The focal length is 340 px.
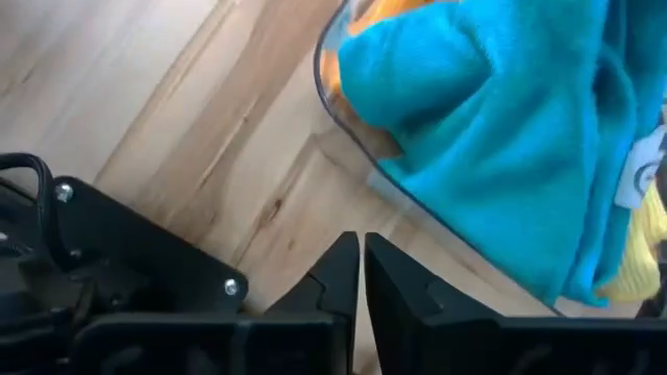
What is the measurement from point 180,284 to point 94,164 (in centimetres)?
9.7

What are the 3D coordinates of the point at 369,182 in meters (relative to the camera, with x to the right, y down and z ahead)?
(0.025, -0.006, 0.251)

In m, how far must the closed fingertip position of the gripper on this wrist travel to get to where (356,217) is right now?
0.140

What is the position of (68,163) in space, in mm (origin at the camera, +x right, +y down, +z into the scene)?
(-170, -18, 212)

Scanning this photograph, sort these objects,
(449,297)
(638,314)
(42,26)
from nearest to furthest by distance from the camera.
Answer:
1. (449,297)
2. (42,26)
3. (638,314)

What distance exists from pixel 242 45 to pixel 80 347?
0.234 metres

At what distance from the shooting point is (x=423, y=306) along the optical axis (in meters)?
0.061

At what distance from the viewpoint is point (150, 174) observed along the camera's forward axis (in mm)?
222

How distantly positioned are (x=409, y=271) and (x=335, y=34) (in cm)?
21.5

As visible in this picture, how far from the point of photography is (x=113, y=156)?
0.218 m

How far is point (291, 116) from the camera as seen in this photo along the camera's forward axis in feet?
0.787

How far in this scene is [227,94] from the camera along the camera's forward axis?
0.759ft

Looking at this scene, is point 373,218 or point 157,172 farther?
point 373,218

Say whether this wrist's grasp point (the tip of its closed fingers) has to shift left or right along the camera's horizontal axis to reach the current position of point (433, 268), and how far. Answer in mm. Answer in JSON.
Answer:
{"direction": "right", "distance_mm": 65}

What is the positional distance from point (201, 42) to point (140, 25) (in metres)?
0.039

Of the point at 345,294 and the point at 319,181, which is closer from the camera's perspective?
the point at 345,294

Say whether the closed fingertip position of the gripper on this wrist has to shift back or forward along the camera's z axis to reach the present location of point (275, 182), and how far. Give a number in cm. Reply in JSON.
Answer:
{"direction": "forward", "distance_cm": 12.8}

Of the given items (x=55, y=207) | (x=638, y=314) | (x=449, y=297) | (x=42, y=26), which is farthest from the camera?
(x=638, y=314)

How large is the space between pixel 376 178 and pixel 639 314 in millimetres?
268

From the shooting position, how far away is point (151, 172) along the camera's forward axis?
0.730 ft

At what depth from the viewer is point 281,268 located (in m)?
0.239

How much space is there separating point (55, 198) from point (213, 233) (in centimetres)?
8.9

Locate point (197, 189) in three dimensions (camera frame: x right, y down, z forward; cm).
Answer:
(-9.4, -0.1, 22.8)

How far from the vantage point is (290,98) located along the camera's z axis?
24.0 centimetres

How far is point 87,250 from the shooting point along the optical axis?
0.621ft

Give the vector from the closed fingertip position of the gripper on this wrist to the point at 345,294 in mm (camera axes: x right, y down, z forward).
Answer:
(-8, 1, -44)

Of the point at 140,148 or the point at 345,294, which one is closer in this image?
the point at 345,294
